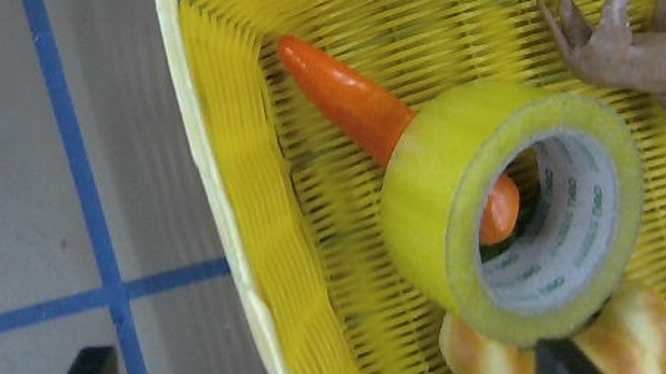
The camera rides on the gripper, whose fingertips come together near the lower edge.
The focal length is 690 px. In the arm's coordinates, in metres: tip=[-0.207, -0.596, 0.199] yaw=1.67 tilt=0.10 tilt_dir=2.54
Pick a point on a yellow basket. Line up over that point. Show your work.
Yellow basket: at (240, 245)
Spot straight below the gripper: (276, 222)
Error right in the picture ≈ -0.017 m
Error up in the picture ≈ -0.003 m
Picture right, in the arm's axes = (cos(yaw), sin(yaw)) = (cos(1.67), sin(1.67)) = (-0.099, 0.995)
Picture up, in the arm's axes = (-sin(yaw), cos(yaw)) = (-0.995, -0.099)
Move = error right · picture right + error up · picture up = -0.017 · (-0.099, 0.995) + (-0.003) · (-0.995, -0.099) = (0.005, -0.017) m
New position = tip + move = (-0.207, -0.596) + (0.005, -0.017) = (-0.202, -0.613) m
Distance to move = √(0.005² + (-0.017)²) = 0.018 m
Lined up to begin with (within 0.02 m)? 0.018 < 0.02, so yes
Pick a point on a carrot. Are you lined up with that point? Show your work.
Carrot: at (349, 96)
Spot straight below the gripper: (276, 222)
Error right in the picture ≈ 0.036 m
Error up in the picture ≈ 0.058 m
Picture right, in the arm's axes = (cos(yaw), sin(yaw)) = (cos(1.67), sin(1.67)) = (-0.099, 0.995)
Picture up, in the arm's axes = (-sin(yaw), cos(yaw)) = (-0.995, -0.099)
Move = error right · picture right + error up · picture up = 0.036 · (-0.099, 0.995) + 0.058 · (-0.995, -0.099) = (-0.061, 0.030) m
New position = tip + move = (-0.207, -0.596) + (-0.061, 0.030) = (-0.268, -0.566) m
Distance to move = √((-0.061)² + 0.030²) = 0.068 m
Lined up (within 0.02 m)? 0.068 ≥ 0.02, so no
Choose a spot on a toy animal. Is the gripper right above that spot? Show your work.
Toy animal: at (644, 44)
Spot straight below the gripper: (276, 222)
Error right in the picture ≈ 0.177 m
Error up in the picture ≈ 0.079 m
Picture right, in the arm's axes = (cos(yaw), sin(yaw)) = (cos(1.67), sin(1.67)) = (-0.099, 0.995)
Picture up, in the arm's axes = (-sin(yaw), cos(yaw)) = (-0.995, -0.099)
Move = error right · picture right + error up · picture up = 0.177 · (-0.099, 0.995) + 0.079 · (-0.995, -0.099) = (-0.096, 0.168) m
New position = tip + move = (-0.207, -0.596) + (-0.096, 0.168) = (-0.303, -0.428) m
Distance to move = √((-0.096)² + 0.168²) = 0.193 m
Lined up (within 0.02 m)? 0.193 ≥ 0.02, so no
